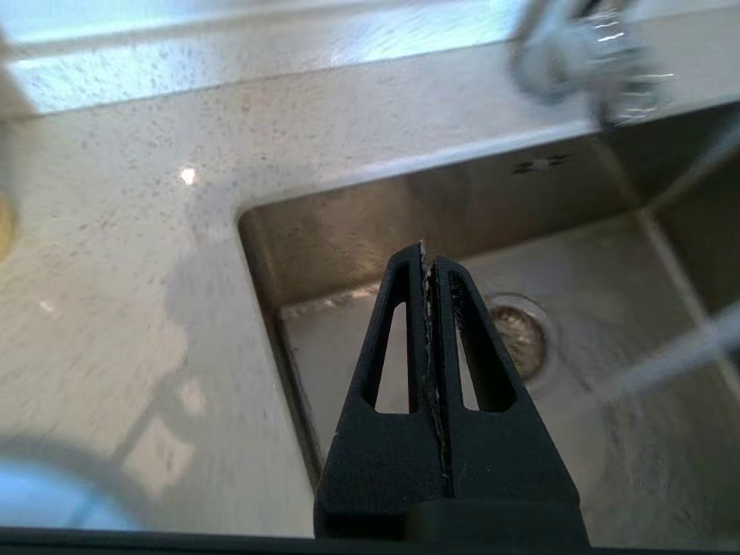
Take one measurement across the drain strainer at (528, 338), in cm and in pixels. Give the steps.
Actual size: about 9.0 cm
Edge pixels: (506, 294), (543, 367)
Size in pixels = sqrt((543 - 506)^2 + (367 - 294)^2) = 82 px
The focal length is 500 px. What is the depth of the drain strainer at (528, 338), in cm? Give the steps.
Distance from the camera = focal length * actual size / size in pixels = 500 * 9.0 / 82 = 54.9 cm
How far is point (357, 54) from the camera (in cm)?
38.2
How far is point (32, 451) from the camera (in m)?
0.260
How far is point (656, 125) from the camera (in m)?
0.449
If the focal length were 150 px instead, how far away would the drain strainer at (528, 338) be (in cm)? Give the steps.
Distance from the camera = focal length * actual size / size in pixels = 150 * 9.0 / 82 = 16.5 cm
